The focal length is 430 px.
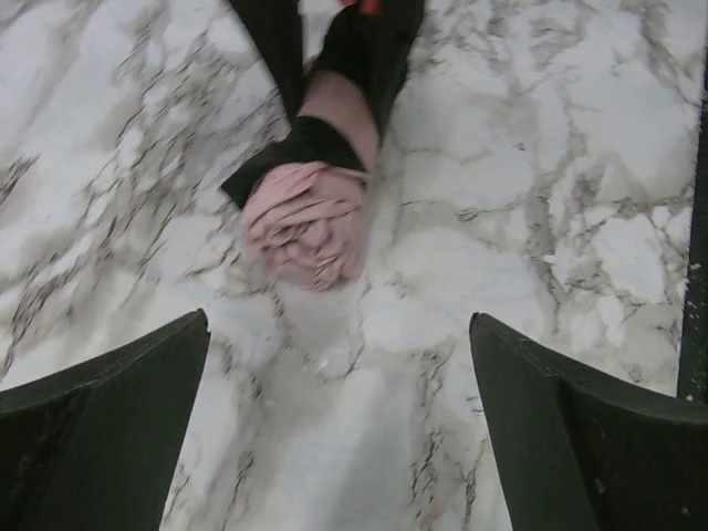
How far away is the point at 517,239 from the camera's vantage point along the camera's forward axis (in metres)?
0.243

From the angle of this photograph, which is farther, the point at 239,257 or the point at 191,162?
the point at 191,162

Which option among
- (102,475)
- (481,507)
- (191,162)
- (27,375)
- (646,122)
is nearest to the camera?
(102,475)

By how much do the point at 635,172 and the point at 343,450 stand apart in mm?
243

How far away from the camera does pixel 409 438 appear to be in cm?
19.0

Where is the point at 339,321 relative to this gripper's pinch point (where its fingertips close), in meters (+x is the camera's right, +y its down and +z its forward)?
(-0.003, 0.006, 0.067)

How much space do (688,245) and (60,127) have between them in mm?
388

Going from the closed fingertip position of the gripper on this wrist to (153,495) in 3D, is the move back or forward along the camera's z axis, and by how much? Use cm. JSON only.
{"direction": "back", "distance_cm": 4.0}

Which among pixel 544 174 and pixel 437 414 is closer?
pixel 437 414

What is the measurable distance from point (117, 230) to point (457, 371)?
19.6 cm

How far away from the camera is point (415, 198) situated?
0.254 m

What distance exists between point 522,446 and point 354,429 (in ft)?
0.329

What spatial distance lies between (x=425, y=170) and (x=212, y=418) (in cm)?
18.1

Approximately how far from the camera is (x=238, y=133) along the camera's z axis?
0.906 feet

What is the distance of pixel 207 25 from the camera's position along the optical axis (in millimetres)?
330

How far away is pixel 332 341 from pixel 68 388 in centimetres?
13.6

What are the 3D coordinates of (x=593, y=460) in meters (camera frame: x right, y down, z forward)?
(0.040, 0.032, 0.073)

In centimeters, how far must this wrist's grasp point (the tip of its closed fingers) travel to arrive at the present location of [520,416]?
6.6

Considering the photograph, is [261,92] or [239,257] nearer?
[239,257]

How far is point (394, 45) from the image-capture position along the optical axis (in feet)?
0.623

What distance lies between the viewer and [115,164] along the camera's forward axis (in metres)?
0.261

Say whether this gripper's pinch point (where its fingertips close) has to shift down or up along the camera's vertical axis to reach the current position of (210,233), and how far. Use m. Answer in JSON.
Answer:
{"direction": "up", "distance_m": 0.039}

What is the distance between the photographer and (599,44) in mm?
332

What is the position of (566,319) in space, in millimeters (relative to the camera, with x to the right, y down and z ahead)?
(107, 25, 220)

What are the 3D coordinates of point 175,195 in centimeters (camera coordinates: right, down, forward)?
(-10.6, -4.4, 25.1)

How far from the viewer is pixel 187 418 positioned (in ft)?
0.430

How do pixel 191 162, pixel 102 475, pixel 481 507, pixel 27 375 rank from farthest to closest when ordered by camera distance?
pixel 191 162, pixel 27 375, pixel 481 507, pixel 102 475
